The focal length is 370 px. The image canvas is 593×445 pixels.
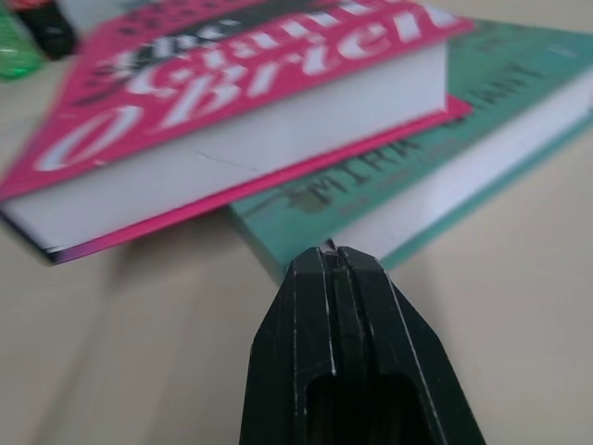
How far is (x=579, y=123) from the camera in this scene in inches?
6.38

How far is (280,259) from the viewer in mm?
108

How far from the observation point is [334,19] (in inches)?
6.11

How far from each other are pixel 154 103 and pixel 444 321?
0.129 metres

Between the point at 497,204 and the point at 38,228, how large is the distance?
168 mm

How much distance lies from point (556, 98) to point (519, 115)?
2.2 centimetres

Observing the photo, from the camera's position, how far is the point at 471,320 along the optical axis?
11.4 centimetres

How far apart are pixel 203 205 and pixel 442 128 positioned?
9.5 cm

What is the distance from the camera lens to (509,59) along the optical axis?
163 mm

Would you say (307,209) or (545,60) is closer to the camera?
(307,209)

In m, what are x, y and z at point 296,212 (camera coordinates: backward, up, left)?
(-0.122, 0.003, -0.002)

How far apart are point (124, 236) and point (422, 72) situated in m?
0.121

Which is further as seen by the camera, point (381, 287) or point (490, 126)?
point (490, 126)

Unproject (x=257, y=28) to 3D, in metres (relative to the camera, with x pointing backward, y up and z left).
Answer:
(-0.171, 0.091, 0.016)

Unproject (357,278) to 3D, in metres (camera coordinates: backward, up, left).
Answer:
(-0.073, -0.011, -0.013)

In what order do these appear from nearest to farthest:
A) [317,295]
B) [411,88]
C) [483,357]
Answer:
[317,295], [483,357], [411,88]

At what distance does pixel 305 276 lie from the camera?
75 mm

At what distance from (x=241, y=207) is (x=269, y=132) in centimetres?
2.9

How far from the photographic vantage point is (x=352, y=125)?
0.135 metres

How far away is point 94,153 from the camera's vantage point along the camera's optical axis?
0.119m

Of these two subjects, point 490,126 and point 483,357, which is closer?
point 483,357

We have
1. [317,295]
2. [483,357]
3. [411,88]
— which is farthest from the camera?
[411,88]

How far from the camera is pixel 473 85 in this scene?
0.503 ft
